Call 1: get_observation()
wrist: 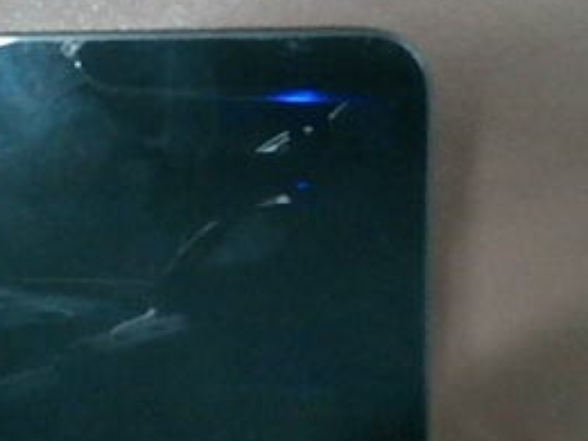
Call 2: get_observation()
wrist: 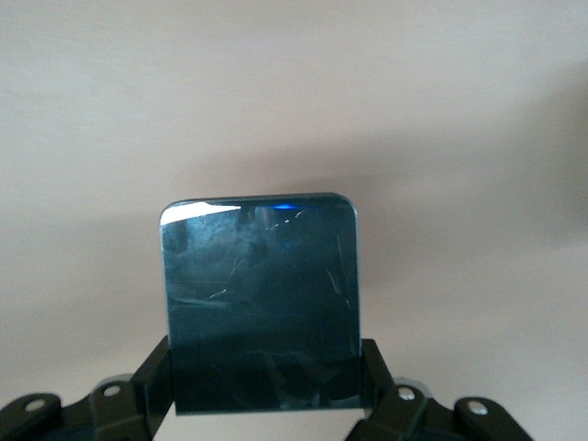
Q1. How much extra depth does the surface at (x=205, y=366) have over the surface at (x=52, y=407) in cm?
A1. 3.3 cm

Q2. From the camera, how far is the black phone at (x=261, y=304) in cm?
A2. 13.4 cm

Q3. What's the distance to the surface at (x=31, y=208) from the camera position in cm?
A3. 23.7 cm

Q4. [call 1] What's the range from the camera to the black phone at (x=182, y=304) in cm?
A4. 12.9 cm

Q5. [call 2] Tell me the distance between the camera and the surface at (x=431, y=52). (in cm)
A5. 24.6 cm

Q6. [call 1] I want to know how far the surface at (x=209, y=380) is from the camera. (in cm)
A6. 13.1 cm

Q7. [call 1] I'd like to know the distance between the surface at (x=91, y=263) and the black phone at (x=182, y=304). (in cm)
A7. 1.4 cm

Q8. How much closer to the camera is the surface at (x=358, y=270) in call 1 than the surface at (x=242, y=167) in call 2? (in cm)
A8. 12.2 cm

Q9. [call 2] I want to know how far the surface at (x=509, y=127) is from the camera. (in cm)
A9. 26.7 cm

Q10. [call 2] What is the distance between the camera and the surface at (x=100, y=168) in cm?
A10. 23.7 cm

